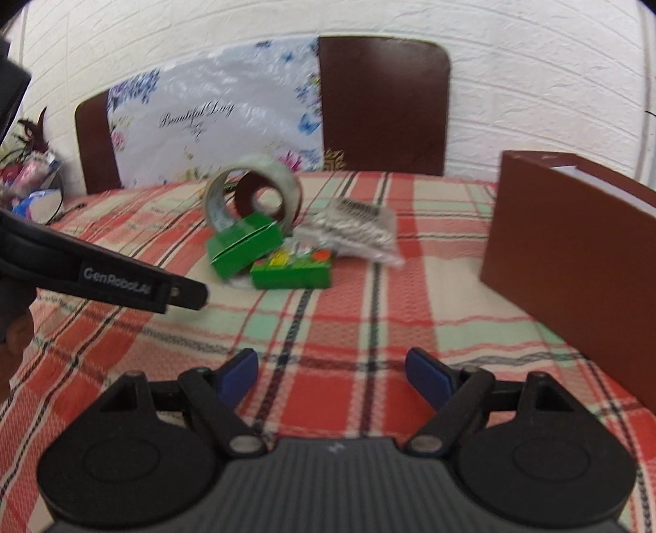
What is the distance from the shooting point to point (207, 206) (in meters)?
0.25

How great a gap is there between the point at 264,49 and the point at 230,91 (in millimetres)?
93

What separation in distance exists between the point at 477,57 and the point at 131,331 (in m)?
0.57

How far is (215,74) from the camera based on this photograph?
1.317 ft

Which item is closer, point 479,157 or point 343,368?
point 343,368

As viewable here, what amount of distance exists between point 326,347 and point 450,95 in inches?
17.73

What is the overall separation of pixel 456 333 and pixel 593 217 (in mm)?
110

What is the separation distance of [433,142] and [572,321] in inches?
14.54

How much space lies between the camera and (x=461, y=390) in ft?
0.26

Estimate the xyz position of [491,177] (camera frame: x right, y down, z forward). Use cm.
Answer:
(27.4, -18.5, 46.4)

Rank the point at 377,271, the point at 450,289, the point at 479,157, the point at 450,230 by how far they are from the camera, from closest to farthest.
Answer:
1. the point at 450,289
2. the point at 377,271
3. the point at 450,230
4. the point at 479,157

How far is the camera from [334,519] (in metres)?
0.04

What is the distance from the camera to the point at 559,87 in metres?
0.34

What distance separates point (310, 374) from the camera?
0.513 feet

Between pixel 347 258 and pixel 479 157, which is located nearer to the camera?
pixel 347 258

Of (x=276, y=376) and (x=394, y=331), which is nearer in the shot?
(x=276, y=376)

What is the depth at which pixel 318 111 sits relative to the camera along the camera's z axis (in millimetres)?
427

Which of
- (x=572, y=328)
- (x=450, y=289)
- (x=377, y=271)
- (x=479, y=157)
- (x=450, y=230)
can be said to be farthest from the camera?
(x=479, y=157)

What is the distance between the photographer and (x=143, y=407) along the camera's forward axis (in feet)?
0.21

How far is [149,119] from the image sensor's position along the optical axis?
450 millimetres

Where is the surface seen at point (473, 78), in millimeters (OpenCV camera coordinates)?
(222, -331, 375)

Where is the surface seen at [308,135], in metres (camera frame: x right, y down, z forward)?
(-0.044, -0.239, 0.451)

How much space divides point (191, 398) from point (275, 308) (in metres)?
0.13
